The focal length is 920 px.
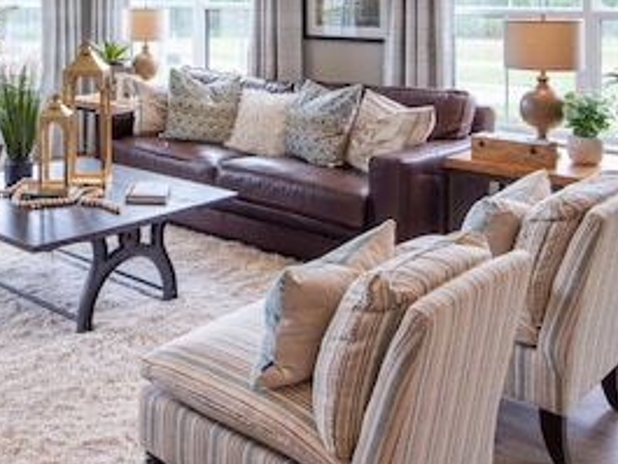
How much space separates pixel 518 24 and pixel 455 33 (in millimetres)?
1265

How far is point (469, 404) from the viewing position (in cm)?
226

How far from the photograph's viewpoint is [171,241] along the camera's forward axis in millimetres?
5350

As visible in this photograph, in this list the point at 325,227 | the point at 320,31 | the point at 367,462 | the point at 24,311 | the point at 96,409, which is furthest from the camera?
the point at 320,31

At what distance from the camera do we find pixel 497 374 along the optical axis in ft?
7.85

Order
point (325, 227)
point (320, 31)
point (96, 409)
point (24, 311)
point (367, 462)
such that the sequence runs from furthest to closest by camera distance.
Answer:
point (320, 31)
point (325, 227)
point (24, 311)
point (96, 409)
point (367, 462)

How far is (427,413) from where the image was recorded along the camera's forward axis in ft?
6.73

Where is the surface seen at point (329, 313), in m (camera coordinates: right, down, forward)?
(0.04, 0.19, 2.24)

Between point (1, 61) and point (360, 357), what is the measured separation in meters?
5.93

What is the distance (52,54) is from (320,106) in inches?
118

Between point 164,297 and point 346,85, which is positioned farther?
point 346,85

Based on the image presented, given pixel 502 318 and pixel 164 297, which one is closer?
pixel 502 318

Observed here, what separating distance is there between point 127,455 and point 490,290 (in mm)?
1310

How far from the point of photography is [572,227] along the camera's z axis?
292cm

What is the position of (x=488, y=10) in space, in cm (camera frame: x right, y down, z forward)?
(104, -132, 567)

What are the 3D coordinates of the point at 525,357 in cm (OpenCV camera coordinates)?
(65, 38, 301)

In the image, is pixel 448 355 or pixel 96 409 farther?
pixel 96 409

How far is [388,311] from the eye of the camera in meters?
2.02

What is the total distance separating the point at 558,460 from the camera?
3.05 meters

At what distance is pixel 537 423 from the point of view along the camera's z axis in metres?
3.35

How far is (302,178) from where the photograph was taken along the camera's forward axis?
5.05m

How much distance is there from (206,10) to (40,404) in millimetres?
4530

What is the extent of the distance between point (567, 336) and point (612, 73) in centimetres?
272
